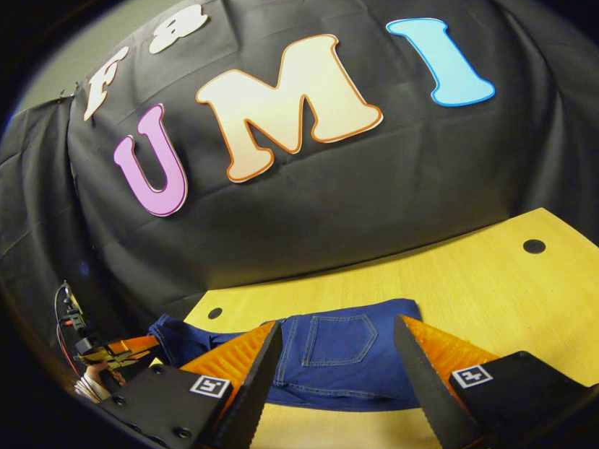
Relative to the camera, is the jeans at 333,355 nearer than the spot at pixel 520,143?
yes
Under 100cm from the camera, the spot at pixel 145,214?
yes
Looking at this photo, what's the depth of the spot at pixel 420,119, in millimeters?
415mm
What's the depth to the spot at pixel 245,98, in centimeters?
48.4cm
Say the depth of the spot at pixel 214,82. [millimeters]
471mm
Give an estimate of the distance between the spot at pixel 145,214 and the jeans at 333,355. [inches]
28.6in
